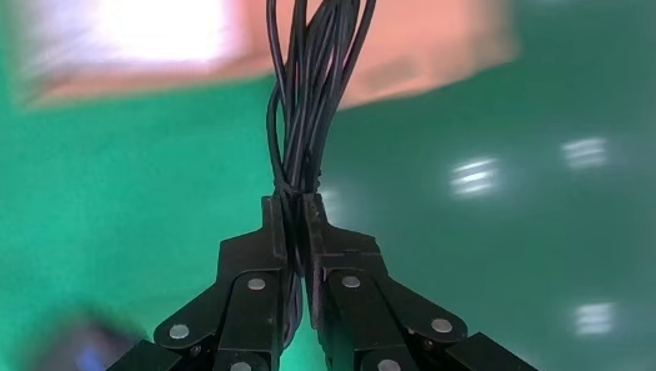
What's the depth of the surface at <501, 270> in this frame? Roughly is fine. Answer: The surface at <501, 270> sits about 56 centimeters away.
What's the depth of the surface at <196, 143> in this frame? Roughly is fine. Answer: The surface at <196, 143> sits about 41 centimeters away.
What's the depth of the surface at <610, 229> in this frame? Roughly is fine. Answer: The surface at <610, 229> sits about 59 centimeters away.
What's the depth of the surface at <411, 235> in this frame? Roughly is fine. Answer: The surface at <411, 235> sits about 53 centimeters away.
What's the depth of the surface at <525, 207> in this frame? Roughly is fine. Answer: The surface at <525, 207> sits about 56 centimeters away.
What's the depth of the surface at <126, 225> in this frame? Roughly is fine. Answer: The surface at <126, 225> sits about 38 centimeters away.
